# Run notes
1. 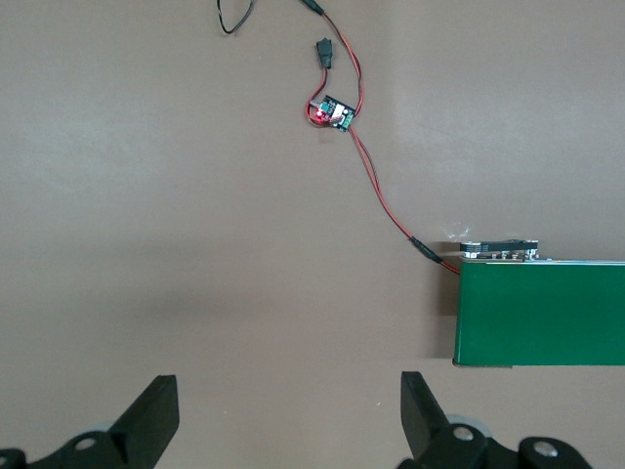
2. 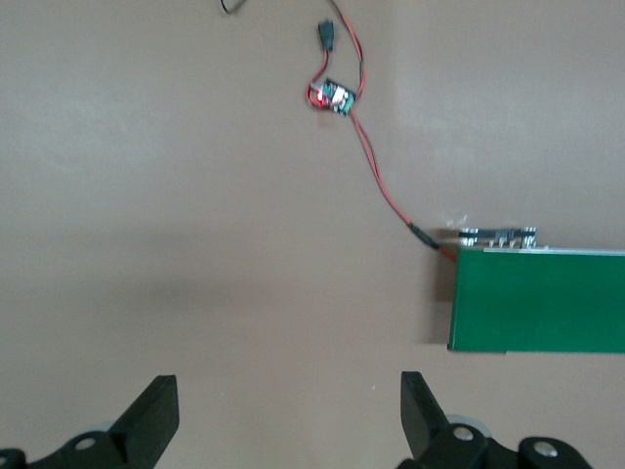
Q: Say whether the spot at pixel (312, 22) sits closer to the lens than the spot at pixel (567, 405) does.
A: Yep
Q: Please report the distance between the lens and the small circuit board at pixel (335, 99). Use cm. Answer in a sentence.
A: I'd estimate 53.6cm.
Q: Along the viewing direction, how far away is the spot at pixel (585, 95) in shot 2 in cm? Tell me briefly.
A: Maybe 54.7cm.
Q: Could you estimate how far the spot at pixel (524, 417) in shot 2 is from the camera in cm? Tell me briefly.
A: 63.5cm or so.
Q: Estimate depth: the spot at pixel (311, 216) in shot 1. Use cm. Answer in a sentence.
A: It's 57.2cm away.
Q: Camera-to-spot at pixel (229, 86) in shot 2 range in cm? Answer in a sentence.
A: The spot at pixel (229, 86) in shot 2 sits about 54.2cm away.
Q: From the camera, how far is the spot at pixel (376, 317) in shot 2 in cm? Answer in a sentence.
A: The camera is 60.3cm from the spot at pixel (376, 317) in shot 2.
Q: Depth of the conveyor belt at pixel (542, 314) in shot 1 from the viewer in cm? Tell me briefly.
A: 52.4cm.
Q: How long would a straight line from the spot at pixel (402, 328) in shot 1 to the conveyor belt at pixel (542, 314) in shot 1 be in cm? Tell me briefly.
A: About 19.7cm, straight-line.
